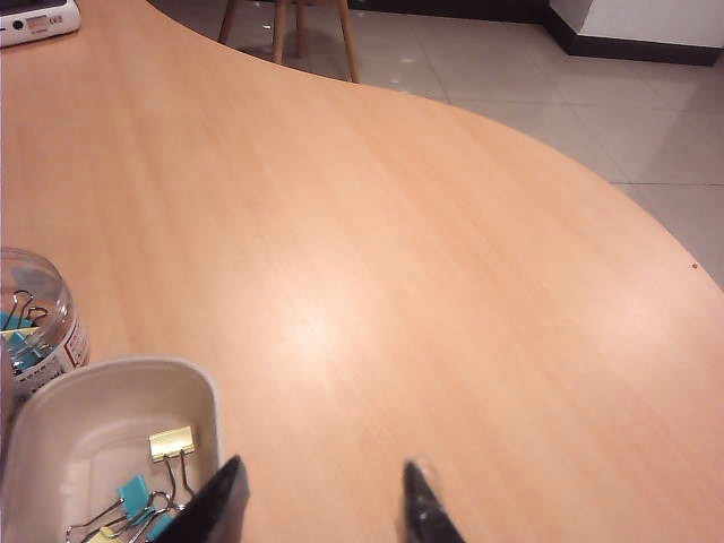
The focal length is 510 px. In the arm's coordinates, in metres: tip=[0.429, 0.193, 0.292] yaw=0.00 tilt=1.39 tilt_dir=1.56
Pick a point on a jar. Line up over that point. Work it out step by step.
Jar: pixel (43, 333)
Spot straight below the gripper: below the image
Error right in the image ≈ -0.179 m
Error up in the image ≈ 0.160 m
Image right, in the arm's axes = (cos(yaw), sin(yaw)) = (cos(0.00), sin(0.00)) = (1.000, 0.000)
Image up, in the arm's axes = (-sin(yaw), cos(yaw)) = (0.000, 1.000)
Move = error right * image right + error up * image up = -0.179 * (1.000, 0.000) + 0.160 * (0.000, 1.000) = (-0.179, 0.160) m
New position = tip + move = (0.429, 0.193) + (-0.179, 0.160) = (0.250, 0.353) m
Length of the move = sqrt((-0.179)^2 + 0.160^2) = 0.240 m
Lined up before the move (within 0.02 m)? 0.240 >= 0.02, so no
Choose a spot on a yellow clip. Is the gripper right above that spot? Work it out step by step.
Yellow clip: pixel (166, 444)
Spot straight below the gripper: below the image
Error right in the image ≈ -0.099 m
Error up in the image ≈ 0.121 m
Image right, in the arm's axes = (cos(yaw), sin(yaw)) = (cos(0.00), sin(0.00)) = (1.000, 0.000)
Image up, in the arm's axes = (-sin(yaw), cos(yaw)) = (0.000, 1.000)
Move = error right * image right + error up * image up = -0.099 * (1.000, 0.000) + 0.121 * (0.000, 1.000) = (-0.099, 0.121) m
New position = tip + move = (0.429, 0.193) + (-0.099, 0.121) = (0.330, 0.314) m
Length of the move = sqrt((-0.099)^2 + 0.121^2) = 0.156 m
Lined up (within 0.02 m)? 0.156 >= 0.02, so no
